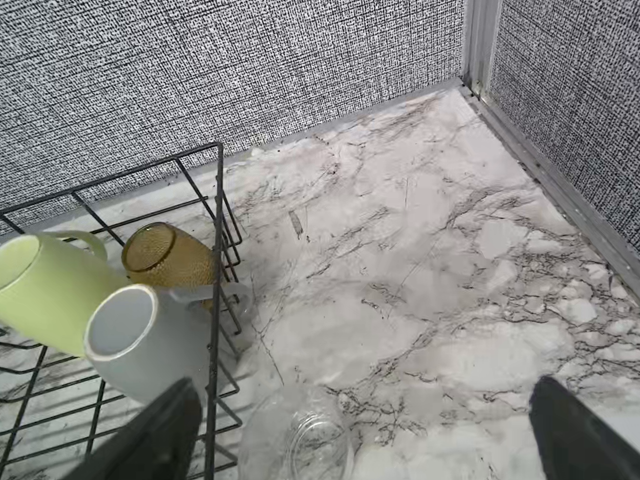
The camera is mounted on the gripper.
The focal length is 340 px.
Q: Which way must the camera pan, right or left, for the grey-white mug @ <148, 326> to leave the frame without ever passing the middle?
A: right
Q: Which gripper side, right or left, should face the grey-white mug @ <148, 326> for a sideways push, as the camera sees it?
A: left
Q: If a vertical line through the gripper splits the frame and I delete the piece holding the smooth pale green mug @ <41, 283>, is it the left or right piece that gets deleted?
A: left
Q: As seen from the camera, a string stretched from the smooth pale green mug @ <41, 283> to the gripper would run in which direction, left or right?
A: right
